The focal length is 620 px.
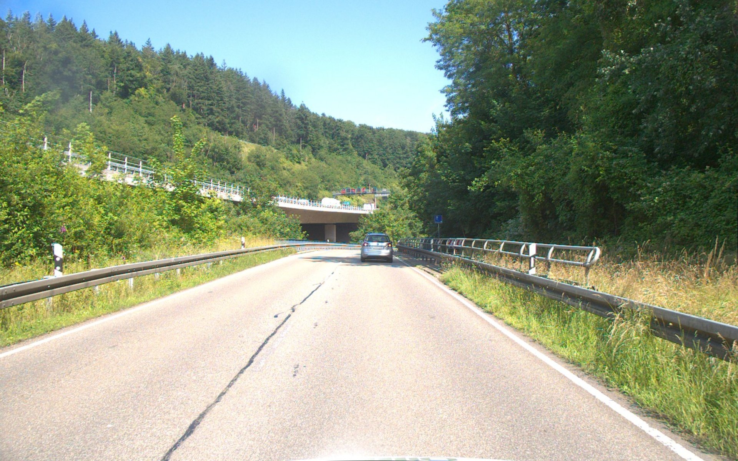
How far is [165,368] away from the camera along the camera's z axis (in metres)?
6.99

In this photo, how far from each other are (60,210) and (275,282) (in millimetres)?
6342

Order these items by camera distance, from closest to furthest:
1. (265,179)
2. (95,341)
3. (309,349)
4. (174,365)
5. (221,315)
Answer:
(174,365) → (309,349) → (95,341) → (221,315) → (265,179)

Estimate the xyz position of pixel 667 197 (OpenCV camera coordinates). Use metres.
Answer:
(7.66, -0.74, 16.29)

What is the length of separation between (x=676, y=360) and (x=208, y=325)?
720 centimetres

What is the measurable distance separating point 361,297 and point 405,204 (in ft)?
200

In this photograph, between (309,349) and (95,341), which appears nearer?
(309,349)

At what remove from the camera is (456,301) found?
561 inches

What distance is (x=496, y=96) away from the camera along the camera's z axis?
39.1 meters

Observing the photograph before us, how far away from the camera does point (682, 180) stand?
1595 cm

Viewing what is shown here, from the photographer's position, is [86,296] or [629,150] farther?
[629,150]

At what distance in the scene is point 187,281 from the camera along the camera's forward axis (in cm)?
1794

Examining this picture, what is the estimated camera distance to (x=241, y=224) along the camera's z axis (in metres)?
48.0

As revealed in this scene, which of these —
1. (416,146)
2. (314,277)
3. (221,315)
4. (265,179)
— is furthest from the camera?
(416,146)

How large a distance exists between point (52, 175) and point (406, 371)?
44.9 ft

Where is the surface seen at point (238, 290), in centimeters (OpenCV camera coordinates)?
(-361, 160, 1636)

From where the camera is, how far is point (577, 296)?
30.5 ft

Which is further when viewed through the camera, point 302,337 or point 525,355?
point 302,337

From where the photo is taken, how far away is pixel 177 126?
3297cm

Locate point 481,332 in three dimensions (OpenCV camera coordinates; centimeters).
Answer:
(170, 161, 993)

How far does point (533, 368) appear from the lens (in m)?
7.26

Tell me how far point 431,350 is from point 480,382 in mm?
1736

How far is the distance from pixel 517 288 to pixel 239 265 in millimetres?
14403
